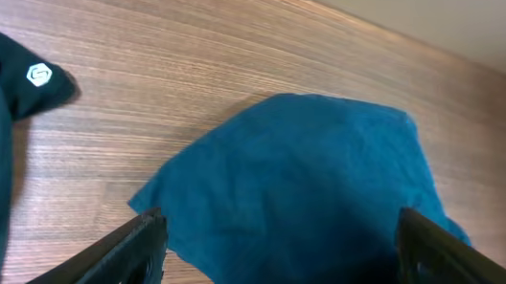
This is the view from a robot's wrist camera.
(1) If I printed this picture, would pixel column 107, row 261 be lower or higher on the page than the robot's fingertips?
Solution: In the picture, pixel column 107, row 261 appears lower than the robot's fingertips.
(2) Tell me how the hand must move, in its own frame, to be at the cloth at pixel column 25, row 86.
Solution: The gripper should go 22.4cm to the left, 2.5cm down and 17.7cm forward.
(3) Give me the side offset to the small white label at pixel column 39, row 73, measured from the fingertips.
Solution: Should be 21.5cm to the left.
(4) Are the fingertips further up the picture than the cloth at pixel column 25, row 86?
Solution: No.
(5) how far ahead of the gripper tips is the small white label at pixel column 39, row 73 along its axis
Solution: 18.7cm along the approach axis.
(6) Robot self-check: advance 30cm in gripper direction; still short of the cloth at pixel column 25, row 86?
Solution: No.
